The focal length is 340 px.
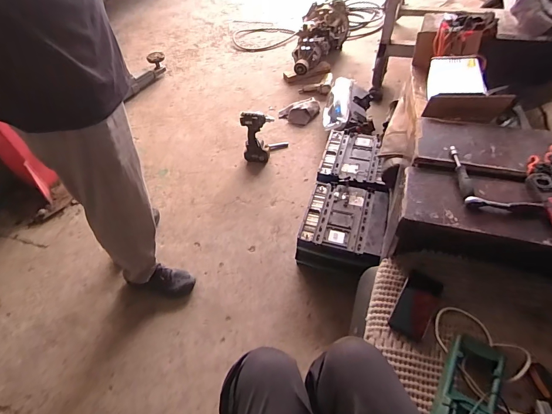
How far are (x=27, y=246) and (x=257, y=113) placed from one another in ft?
3.96

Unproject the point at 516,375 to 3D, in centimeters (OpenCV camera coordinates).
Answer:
(48.5, 34.2, 71.6)

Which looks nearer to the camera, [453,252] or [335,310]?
[453,252]

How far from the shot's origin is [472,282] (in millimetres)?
868

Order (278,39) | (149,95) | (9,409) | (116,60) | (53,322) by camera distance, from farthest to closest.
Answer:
(278,39)
(149,95)
(53,322)
(9,409)
(116,60)

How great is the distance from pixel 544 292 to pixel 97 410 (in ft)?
4.19

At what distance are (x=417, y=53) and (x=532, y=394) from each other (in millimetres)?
1161

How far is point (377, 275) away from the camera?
90.8 centimetres

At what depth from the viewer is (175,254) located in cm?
138.7

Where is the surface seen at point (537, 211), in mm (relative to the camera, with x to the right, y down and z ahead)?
(578, 10, 788)

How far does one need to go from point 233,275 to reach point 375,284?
60.1 centimetres

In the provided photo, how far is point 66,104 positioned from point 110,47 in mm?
179

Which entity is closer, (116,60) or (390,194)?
(116,60)

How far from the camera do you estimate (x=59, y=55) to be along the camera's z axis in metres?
0.60

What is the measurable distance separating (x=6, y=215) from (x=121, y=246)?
91.4 centimetres

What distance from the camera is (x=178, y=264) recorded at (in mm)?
1367

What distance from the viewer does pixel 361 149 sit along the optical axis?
5.074 ft

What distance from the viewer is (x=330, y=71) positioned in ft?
7.71

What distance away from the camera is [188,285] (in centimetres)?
127.5

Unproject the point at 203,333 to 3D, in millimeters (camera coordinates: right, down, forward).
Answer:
(-257, 448, 1171)

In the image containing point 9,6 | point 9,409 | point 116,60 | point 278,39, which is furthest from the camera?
point 278,39

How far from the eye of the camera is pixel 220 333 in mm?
1168

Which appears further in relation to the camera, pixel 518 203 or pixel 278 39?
pixel 278 39
